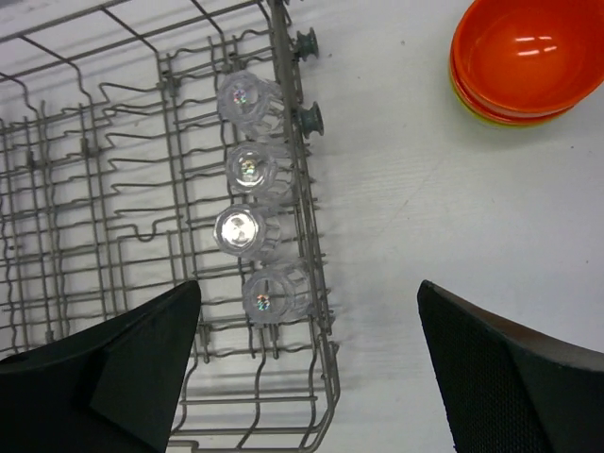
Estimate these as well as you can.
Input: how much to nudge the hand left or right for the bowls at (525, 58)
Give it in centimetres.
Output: right 17.8
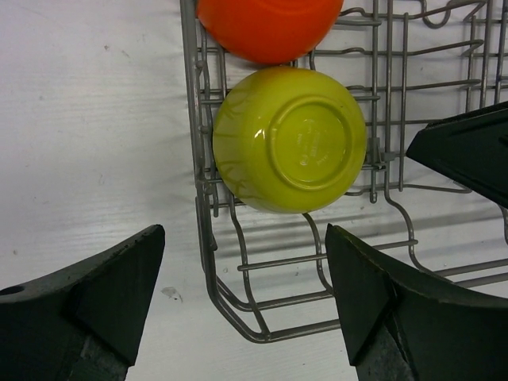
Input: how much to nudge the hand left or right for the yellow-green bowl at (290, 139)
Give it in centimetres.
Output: right 2.8
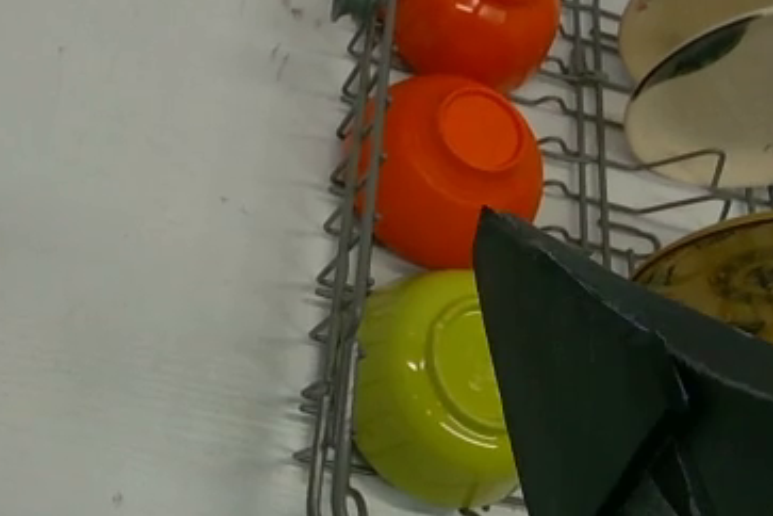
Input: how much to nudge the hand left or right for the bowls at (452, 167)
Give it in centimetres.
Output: right 10.0
